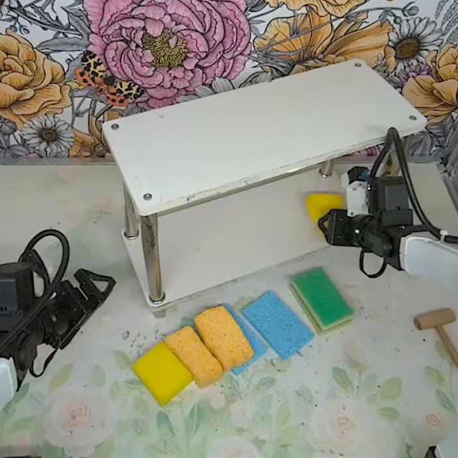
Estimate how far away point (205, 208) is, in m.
1.083
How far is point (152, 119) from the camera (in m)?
0.829
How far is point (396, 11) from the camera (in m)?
0.995
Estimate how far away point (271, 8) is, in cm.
99.3
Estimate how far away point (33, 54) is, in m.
1.062
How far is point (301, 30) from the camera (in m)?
1.024
